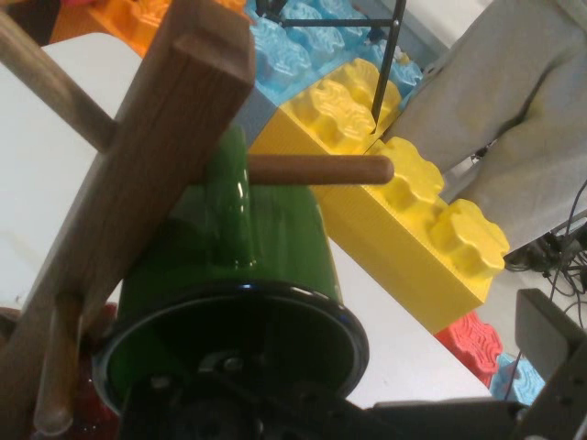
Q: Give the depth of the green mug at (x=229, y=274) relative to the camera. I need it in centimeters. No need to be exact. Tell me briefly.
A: The distance between the lens and the green mug at (x=229, y=274) is 16 centimeters.
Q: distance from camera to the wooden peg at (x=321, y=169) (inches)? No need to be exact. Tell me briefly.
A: Relative to the camera, the wooden peg at (x=321, y=169) sits at a depth of 7 inches.
